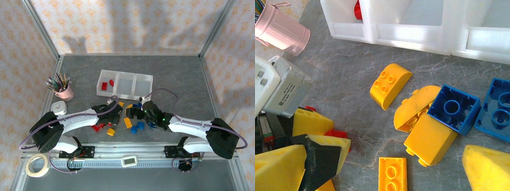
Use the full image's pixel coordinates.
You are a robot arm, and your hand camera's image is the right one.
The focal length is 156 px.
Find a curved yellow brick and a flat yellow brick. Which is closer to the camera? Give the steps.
Curved yellow brick: pixel (390, 84), depth ≈ 20.5 cm
Flat yellow brick: pixel (392, 173), depth ≈ 17.6 cm
Depths: 17.6 < 20.5
Closer: flat yellow brick
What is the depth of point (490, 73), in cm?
16.2
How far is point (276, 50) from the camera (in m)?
0.56
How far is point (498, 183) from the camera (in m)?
0.07
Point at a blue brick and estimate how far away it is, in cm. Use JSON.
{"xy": [453, 108], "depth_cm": 14.0}
